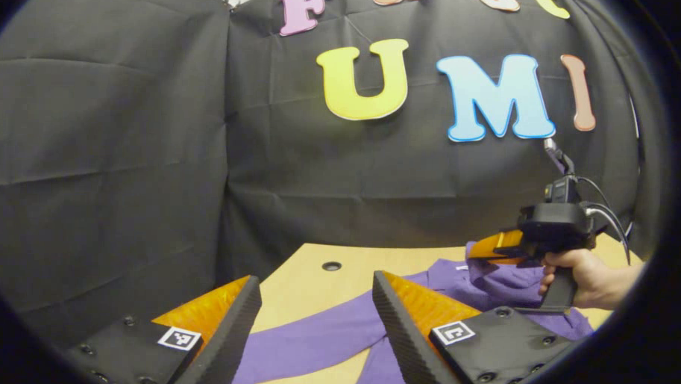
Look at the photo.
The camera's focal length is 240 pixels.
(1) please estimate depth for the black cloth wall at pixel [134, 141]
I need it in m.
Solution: 0.627 meters.
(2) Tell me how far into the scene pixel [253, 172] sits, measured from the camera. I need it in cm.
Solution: 102.0 centimeters.
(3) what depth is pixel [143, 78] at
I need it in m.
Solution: 0.616 meters.
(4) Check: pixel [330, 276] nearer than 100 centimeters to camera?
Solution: Yes.
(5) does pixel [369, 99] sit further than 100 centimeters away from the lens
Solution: No.
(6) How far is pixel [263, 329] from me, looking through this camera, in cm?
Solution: 38.9 centimeters.
